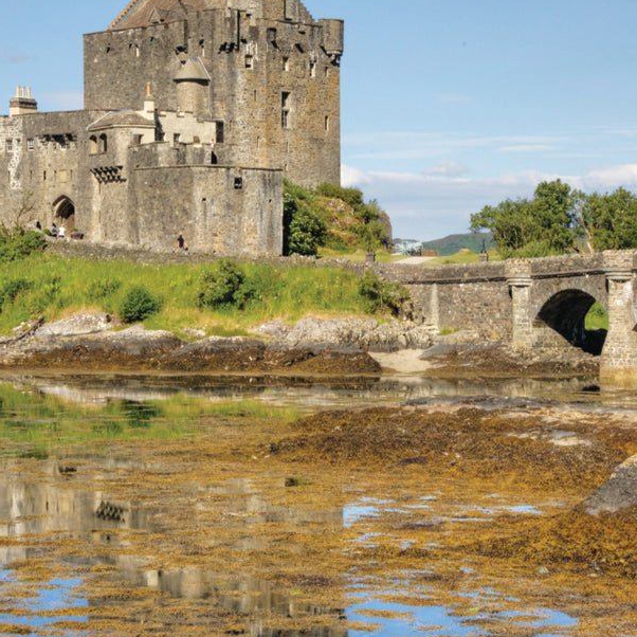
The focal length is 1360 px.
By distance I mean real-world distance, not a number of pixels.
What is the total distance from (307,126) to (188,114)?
8314mm

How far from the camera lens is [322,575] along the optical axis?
15.3 m

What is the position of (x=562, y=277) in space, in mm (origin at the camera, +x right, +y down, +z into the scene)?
(8600, -1441, 48453)

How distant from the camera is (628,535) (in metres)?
16.2

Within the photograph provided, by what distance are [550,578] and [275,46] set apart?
189 ft

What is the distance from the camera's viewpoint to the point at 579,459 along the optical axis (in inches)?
919

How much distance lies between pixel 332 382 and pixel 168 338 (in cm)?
948

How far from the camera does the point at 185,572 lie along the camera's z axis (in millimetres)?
15332

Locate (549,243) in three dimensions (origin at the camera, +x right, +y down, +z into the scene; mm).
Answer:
(12358, -3997, 73417)

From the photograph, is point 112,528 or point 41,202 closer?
point 112,528

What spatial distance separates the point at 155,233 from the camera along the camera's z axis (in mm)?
60321

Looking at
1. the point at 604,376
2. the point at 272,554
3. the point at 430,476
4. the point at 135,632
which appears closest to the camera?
the point at 135,632

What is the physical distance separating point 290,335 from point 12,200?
79.9ft

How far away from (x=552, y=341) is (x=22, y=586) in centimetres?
3748

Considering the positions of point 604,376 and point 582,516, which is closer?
point 582,516

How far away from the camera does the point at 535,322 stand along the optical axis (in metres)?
49.9

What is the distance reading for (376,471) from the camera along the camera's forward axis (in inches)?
932

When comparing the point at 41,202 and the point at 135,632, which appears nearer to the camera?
the point at 135,632

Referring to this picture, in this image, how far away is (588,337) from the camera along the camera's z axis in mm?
53202

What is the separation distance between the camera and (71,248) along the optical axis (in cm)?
6081

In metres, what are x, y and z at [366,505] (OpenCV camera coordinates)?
(0.71, 2.75, 20.12)

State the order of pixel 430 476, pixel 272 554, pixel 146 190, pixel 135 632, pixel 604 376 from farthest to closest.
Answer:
pixel 146 190 → pixel 604 376 → pixel 430 476 → pixel 272 554 → pixel 135 632

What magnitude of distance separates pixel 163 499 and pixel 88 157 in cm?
4694
